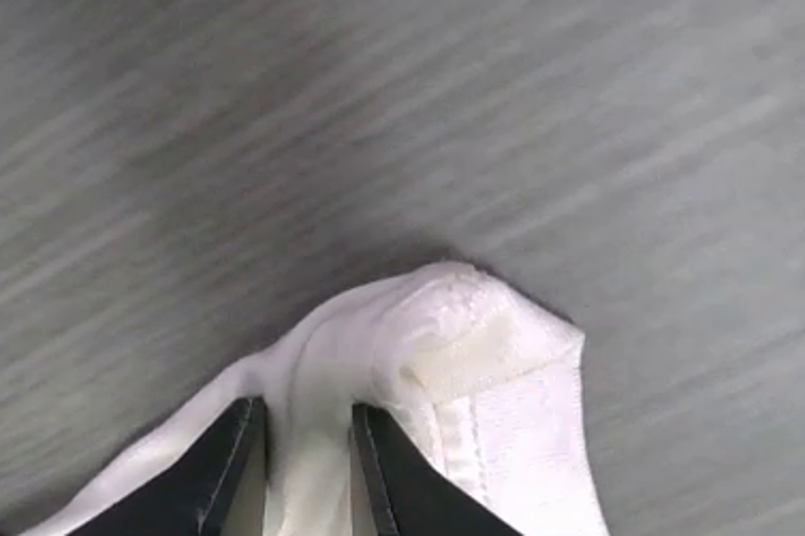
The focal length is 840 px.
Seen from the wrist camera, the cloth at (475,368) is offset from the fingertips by twenty-nine millimetres to the right.
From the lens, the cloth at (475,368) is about one hundred forty-three millimetres away.
